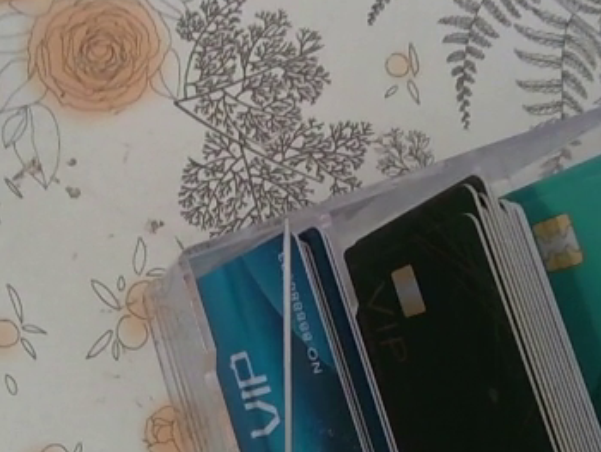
what's the real distance the spot at pixel (212,85) to the blue card seen at (242,384)
Roughly is fine. Answer in a sentence.
=> I'd say 10 centimeters.
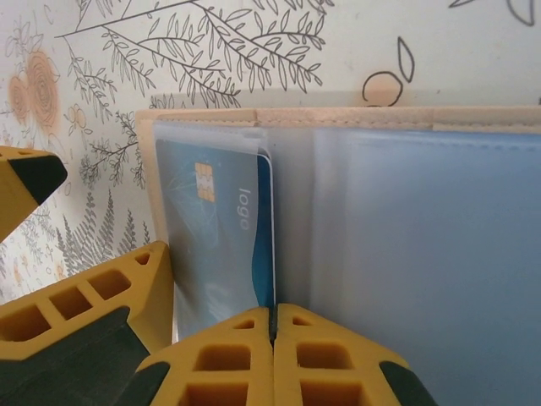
what's the real distance the spot at pixel (174,235) to the spot at pixel (461,224)
Roughly is fine. Answer in a sentence.
=> I'd say 9 centimeters.
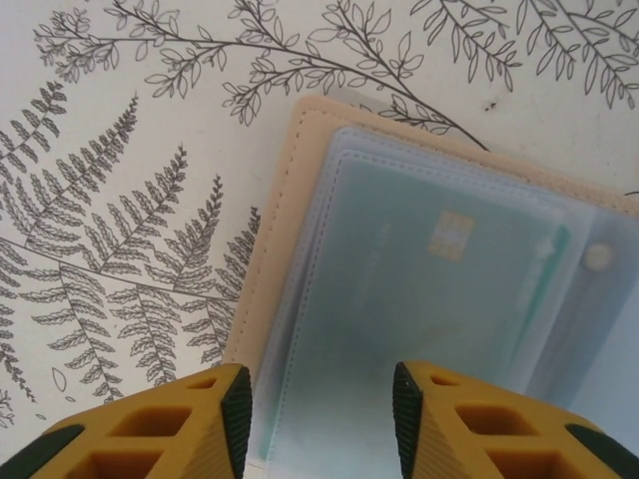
what's the real distance the small flat folding card holder seen at (310,298) to the pale teal plastic card seen at (440,298)
Roughly is fine. Answer in a sentence.
=> I'd say 3 centimeters.
